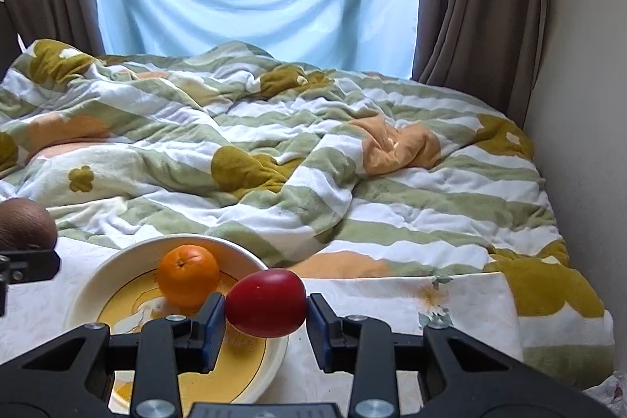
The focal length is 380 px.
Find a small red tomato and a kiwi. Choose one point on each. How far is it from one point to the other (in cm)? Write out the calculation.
Small red tomato: at (267, 304), depth ≈ 13.0 cm
Kiwi: at (20, 225), depth ≈ 18.2 cm
Offset in the image plane ≈ 14.3 cm
Depth offset = 18.2 - 13.0 = 5.2 cm
Total distance = √(offset in the image plane² + depth offset²) = √(14.3² + 5.2²) = 15.2 cm
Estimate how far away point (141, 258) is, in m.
0.354
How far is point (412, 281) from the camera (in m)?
0.352
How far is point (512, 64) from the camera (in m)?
1.003
